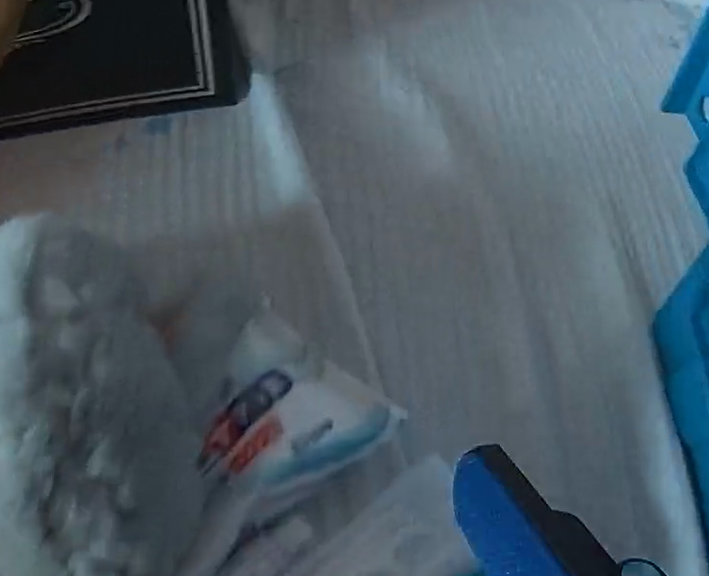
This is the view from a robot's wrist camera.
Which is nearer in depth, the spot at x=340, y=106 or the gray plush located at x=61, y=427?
the gray plush located at x=61, y=427
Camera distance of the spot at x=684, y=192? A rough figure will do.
~12 in
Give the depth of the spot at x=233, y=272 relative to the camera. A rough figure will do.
~10 in
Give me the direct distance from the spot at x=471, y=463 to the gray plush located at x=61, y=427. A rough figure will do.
~4 in
